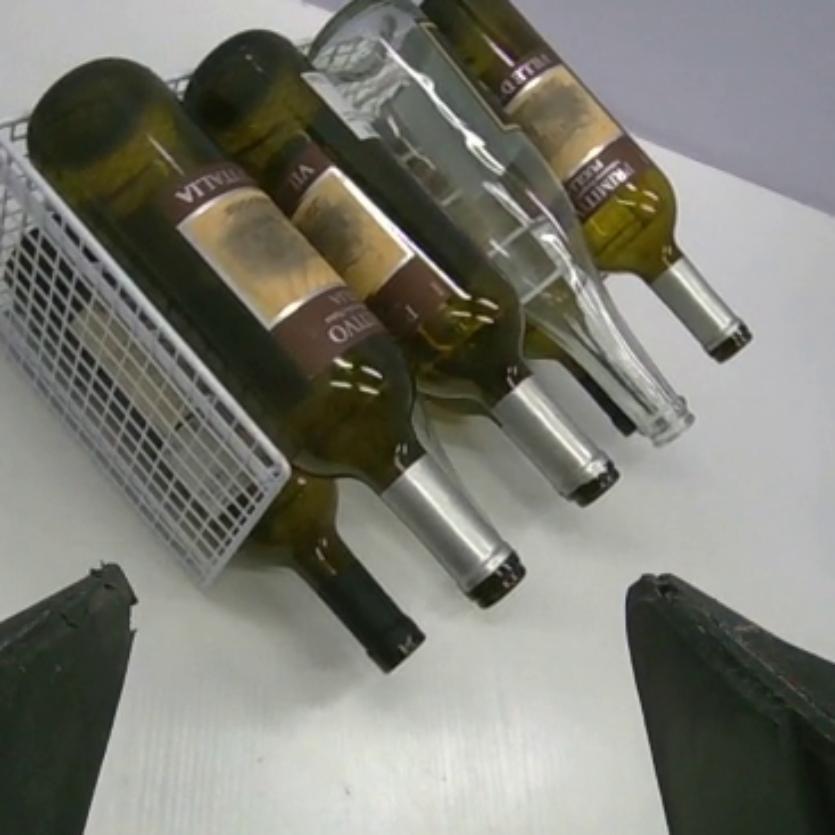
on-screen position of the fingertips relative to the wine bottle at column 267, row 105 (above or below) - Below.
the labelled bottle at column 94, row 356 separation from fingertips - 32.3 cm.
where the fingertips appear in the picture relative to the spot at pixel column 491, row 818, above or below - Above.
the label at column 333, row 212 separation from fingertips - 31.8 cm.
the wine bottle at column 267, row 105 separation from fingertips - 35.4 cm.
